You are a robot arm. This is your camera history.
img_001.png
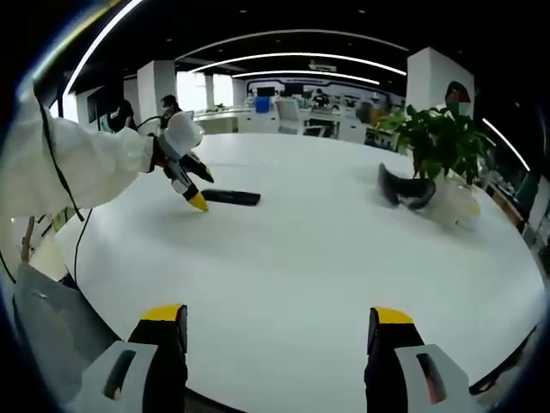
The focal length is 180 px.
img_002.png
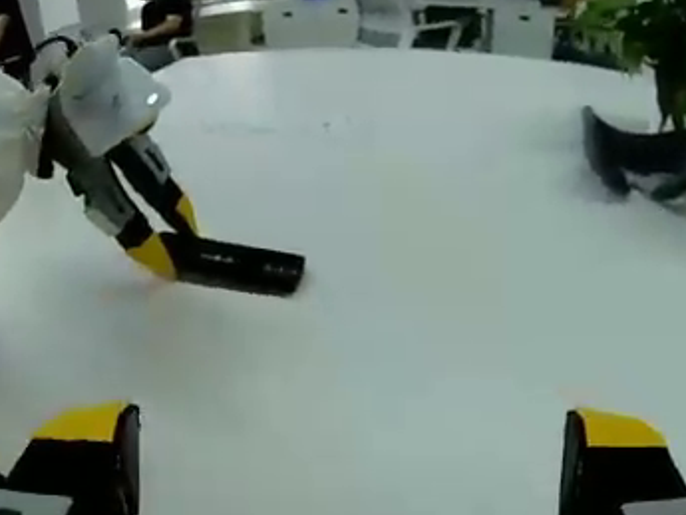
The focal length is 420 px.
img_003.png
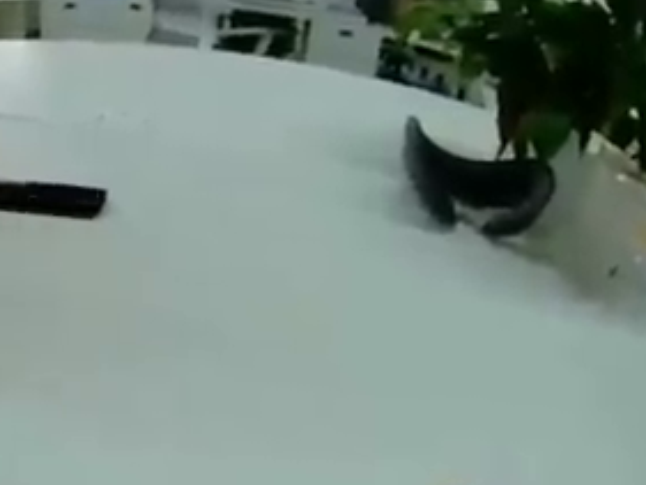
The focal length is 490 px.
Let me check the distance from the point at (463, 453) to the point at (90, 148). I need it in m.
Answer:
approximately 0.455 m
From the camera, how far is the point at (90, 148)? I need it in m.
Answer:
approximately 0.473 m
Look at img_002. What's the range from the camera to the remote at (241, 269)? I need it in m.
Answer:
approximately 0.346 m
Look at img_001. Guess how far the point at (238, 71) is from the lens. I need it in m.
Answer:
approximately 4.161 m
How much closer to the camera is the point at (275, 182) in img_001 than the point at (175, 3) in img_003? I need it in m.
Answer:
1.380 m
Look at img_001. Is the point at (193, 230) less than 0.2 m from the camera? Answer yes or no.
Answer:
no
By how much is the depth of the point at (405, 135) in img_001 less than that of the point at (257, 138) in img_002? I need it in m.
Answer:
0.200 m
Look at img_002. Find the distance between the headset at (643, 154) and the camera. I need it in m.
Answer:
approximately 0.407 m
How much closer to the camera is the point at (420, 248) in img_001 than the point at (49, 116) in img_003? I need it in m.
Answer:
0.255 m
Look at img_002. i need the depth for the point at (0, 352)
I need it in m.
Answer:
approximately 0.285 m
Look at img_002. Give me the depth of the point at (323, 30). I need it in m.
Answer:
approximately 2.293 m
